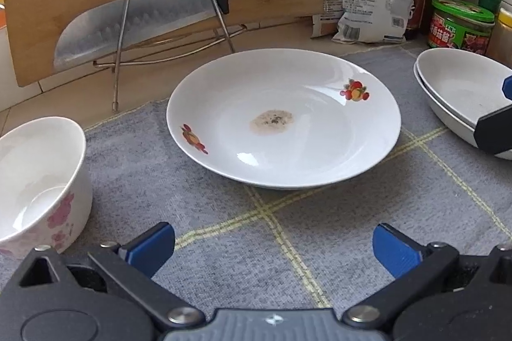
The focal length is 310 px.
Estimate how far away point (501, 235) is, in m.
0.173
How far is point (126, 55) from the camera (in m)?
0.349
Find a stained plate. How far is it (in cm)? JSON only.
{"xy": [284, 117], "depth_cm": 25.7}
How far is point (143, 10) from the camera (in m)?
0.248
